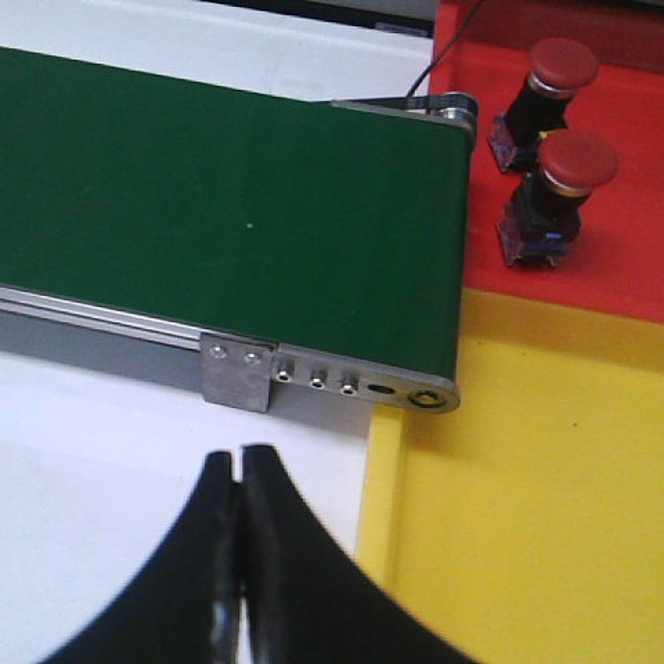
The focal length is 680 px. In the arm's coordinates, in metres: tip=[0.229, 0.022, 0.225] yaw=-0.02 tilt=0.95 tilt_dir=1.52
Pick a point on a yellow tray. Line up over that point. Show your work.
Yellow tray: pixel (544, 526)
Where the gripper would land: below the picture
Error right in the picture: about 0.145 m
Error up in the picture: about 0.057 m
Picture right, in the arm's axes = (cos(yaw), sin(yaw)) = (cos(-0.02), sin(-0.02)) = (1.000, -0.020)
Picture up, in the arm's axes = (-sin(yaw), cos(yaw)) = (0.020, 1.000)
Move = error right * picture right + error up * picture up = 0.145 * (1.000, -0.020) + 0.057 * (0.020, 1.000) = (0.146, 0.054) m
Target = tip + move = (0.229, 0.022) + (0.146, 0.054) = (0.375, 0.076) m
Length of the move = sqrt(0.146^2 + 0.054^2) = 0.156 m
Already lined up (within 0.02 m)? 0.156 >= 0.02, so no
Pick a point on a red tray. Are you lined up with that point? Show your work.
Red tray: pixel (627, 249)
Where the gripper would land: below the picture
Error right in the picture: about 0.234 m
Error up in the picture: about 0.217 m
Picture right, in the arm's axes = (cos(yaw), sin(yaw)) = (cos(-0.02), sin(-0.02)) = (1.000, -0.020)
Picture up, in the arm's axes = (-sin(yaw), cos(yaw)) = (0.020, 1.000)
Move = error right * picture right + error up * picture up = 0.234 * (1.000, -0.020) + 0.217 * (0.020, 1.000) = (0.238, 0.212) m
Target = tip + move = (0.229, 0.022) + (0.238, 0.212) = (0.467, 0.234) m
Length of the move = sqrt(0.238^2 + 0.212^2) = 0.319 m
Lined up (within 0.02 m)? 0.319 >= 0.02, so no
